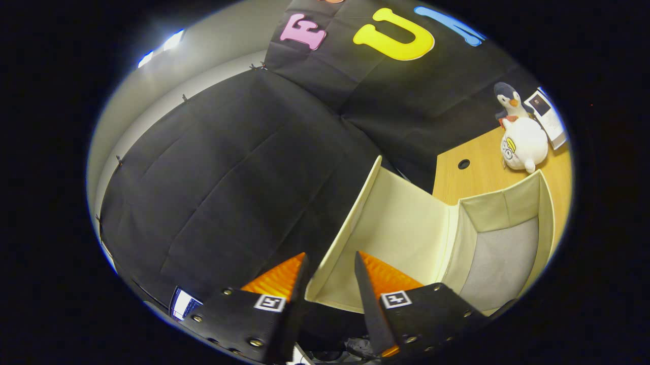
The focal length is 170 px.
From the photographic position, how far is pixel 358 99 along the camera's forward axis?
2.458ft

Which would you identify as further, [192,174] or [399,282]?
[192,174]

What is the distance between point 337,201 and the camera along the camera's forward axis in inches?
29.61

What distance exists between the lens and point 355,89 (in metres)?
0.71

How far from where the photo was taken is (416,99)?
22.37 inches

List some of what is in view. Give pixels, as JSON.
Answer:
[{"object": "wooden table", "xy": [482, 172]}, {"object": "penguin plush", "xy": [508, 101]}, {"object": "white round plush", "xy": [523, 144]}, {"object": "small white card", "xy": [546, 114]}, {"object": "cream storage box", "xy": [508, 205]}]

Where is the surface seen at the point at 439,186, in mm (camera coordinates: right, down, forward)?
(437, -12, 565)

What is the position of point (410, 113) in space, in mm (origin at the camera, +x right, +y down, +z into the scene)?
(385, -413, 654)

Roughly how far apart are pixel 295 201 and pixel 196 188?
0.40 meters

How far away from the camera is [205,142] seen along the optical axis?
1.701 feet

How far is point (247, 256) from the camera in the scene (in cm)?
50.4

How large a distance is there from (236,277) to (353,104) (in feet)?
3.51

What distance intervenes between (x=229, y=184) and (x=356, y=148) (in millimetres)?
647

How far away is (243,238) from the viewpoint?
0.52 meters

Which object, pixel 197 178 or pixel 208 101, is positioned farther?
pixel 208 101

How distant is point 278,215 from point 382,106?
29.64 inches

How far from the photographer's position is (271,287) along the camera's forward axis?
8.1 cm

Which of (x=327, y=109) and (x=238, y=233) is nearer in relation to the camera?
(x=238, y=233)
